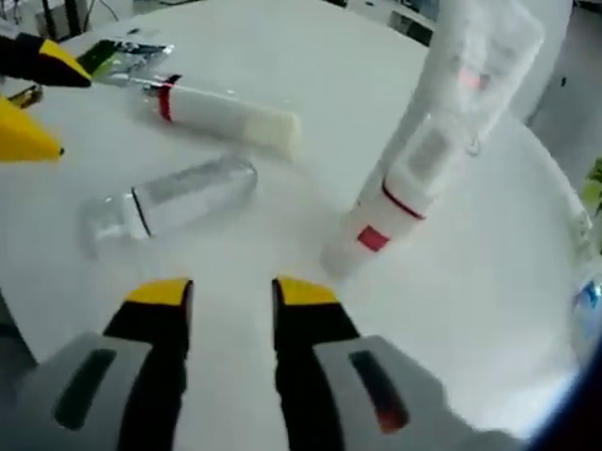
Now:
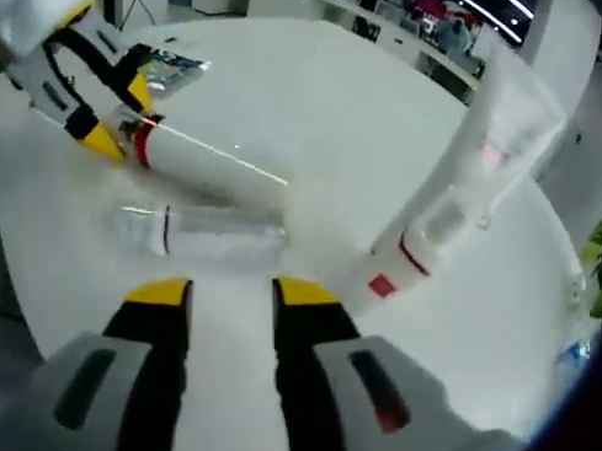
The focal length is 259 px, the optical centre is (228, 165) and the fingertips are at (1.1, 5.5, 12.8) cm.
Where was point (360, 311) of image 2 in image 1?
[351, 270]
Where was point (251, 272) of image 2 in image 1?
[235, 228]
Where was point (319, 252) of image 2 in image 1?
[304, 215]
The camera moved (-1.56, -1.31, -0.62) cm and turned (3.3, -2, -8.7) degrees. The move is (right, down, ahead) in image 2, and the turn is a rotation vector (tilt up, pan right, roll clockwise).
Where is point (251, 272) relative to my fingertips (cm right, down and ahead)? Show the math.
In image 1: (235, 228)
Lens distortion: too large to triangulate
Depth ≈ 17.1 cm
Right of the camera ≈ 1.6 cm
Down from the camera ≈ 7.5 cm
From the fingertips = (right, down, depth) − fingertips = (1.6, 7.5, 17.1) − (1.1, 5.5, 12.8) = (0.5, 2.0, 4.3) cm
Between the fingers? no
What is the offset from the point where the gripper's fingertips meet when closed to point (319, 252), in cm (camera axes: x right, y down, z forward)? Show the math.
In image 1: (304, 215)
Lens distortion: too large to triangulate
Depth ≈ 18.8 cm
Right of the camera ≈ 7.2 cm
Down from the camera ≈ 6.9 cm
From the fingertips = (right, down, depth) − fingertips = (7.2, 6.9, 18.8) − (1.1, 5.5, 12.8) = (6.1, 1.4, 6.0) cm
Between the fingers? no
